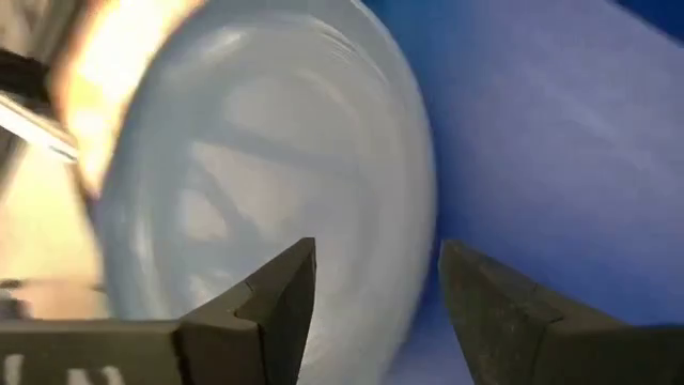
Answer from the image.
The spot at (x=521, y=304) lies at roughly 64 mm from the camera.
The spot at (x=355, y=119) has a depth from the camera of 182 mm.
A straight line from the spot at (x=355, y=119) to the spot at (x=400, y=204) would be 51 mm long.
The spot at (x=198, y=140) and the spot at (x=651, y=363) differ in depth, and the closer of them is the spot at (x=651, y=363).
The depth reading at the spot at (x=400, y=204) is 169 mm.
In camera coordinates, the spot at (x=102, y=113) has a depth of 341 mm.
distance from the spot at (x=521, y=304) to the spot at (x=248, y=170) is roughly 182 mm
